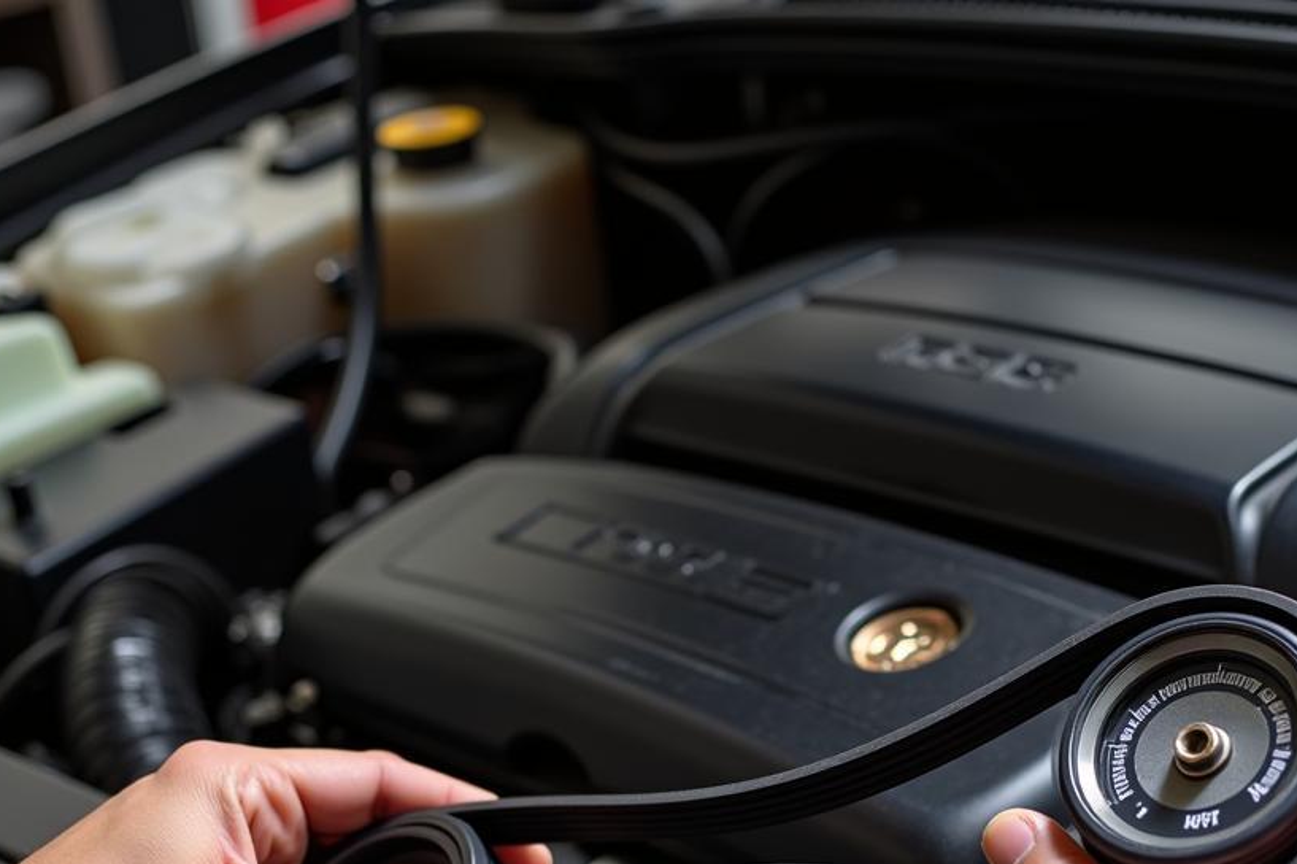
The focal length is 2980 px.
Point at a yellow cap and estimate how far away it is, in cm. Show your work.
Pixel: (429, 129)
Edge pixels: (378, 137), (483, 121)
Apparent size = sqrt((483 - 378)**2 + (137 - 121)**2) = 106 px
Actual size ~ 5.1 cm
Distance from the camera = focal length * actual size / apparent size = 2980 * 5.1 / 106 = 143.4 cm
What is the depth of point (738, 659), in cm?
104.0
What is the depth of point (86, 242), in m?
1.35
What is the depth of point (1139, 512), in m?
1.05
